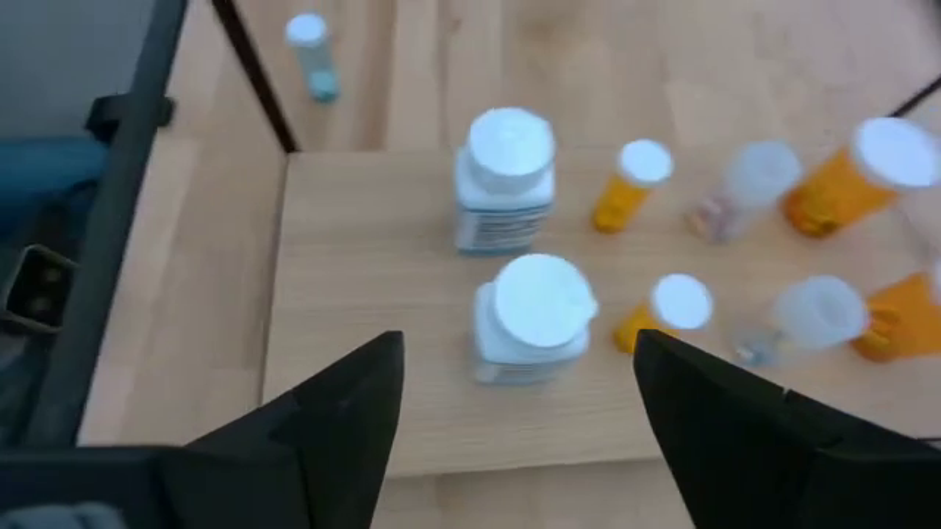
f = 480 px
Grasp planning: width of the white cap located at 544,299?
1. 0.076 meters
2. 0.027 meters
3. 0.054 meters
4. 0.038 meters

4. 0.038 meters

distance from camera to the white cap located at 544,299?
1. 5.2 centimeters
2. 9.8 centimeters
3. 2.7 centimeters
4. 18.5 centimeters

4. 18.5 centimeters

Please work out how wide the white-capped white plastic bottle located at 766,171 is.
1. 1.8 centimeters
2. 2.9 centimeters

2. 2.9 centimeters

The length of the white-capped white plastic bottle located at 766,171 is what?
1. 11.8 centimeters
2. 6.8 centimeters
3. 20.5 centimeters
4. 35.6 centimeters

2. 6.8 centimeters

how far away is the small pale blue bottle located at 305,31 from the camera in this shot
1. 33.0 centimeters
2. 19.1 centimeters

1. 33.0 centimeters

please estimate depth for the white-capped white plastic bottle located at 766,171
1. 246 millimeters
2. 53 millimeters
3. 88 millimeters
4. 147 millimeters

1. 246 millimeters

